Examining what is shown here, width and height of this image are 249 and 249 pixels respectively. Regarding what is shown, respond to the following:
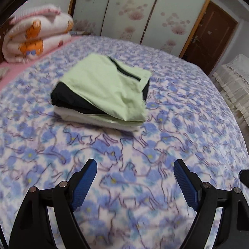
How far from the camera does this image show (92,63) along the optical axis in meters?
0.37

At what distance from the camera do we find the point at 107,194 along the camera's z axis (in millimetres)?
235

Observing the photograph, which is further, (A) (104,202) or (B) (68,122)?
(B) (68,122)

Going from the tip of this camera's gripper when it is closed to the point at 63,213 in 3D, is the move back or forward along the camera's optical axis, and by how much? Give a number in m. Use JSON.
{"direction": "back", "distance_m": 0.080}

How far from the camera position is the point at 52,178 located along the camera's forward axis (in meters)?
0.23

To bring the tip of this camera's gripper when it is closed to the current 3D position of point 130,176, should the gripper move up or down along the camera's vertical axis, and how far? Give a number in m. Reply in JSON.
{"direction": "down", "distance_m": 0.087}

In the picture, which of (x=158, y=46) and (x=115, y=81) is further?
(x=158, y=46)

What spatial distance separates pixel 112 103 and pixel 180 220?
36.5cm

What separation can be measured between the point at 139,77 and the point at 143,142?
0.713 ft

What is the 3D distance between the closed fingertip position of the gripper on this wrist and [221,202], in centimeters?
10.0

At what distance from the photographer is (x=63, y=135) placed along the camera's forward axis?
1.008ft

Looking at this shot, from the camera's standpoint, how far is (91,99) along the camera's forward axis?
0.29m

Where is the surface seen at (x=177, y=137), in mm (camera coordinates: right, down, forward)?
(183, 45, 382)

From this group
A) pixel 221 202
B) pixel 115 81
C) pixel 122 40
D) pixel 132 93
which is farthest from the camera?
pixel 122 40

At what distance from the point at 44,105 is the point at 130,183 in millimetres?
385

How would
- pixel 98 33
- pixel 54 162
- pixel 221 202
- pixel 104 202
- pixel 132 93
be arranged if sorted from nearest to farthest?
pixel 221 202
pixel 104 202
pixel 54 162
pixel 132 93
pixel 98 33

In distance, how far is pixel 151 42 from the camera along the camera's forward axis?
5.099 feet

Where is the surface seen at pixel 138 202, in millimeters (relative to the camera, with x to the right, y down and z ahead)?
(29, 184, 232)

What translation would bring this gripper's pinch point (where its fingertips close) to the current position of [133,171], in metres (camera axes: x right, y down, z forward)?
(0.011, 0.077, 0.152)

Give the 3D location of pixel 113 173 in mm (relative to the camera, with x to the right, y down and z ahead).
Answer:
(-28, 118, 269)

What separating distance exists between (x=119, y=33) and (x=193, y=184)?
6.937 ft

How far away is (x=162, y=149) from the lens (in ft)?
1.11

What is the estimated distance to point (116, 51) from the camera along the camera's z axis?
832mm

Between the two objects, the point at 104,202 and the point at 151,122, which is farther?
the point at 151,122

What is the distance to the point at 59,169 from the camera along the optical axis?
25.0cm

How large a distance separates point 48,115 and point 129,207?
1.200ft

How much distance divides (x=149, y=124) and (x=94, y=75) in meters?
0.24
